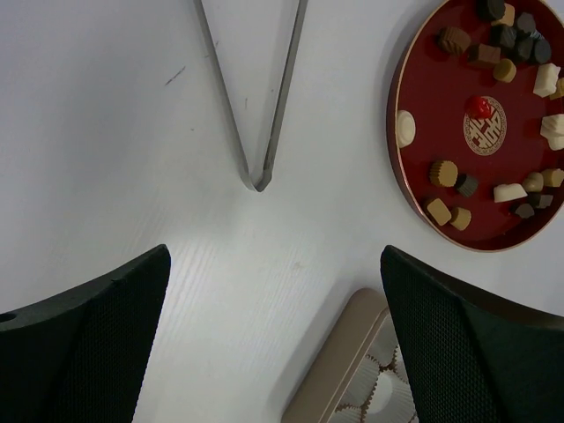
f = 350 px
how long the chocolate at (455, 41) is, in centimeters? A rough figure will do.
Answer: 3 cm.
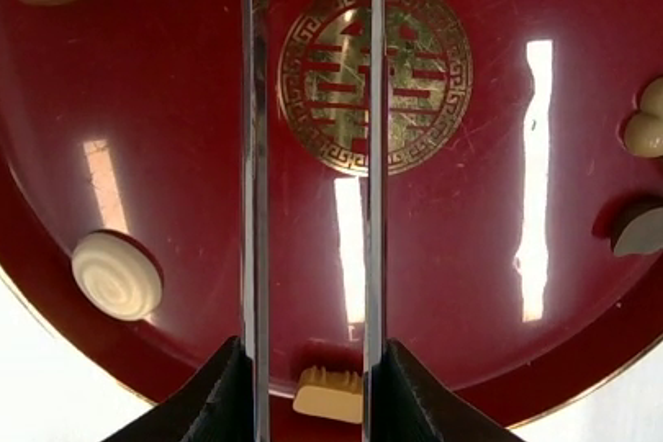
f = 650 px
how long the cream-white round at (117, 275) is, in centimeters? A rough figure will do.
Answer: 4 cm.
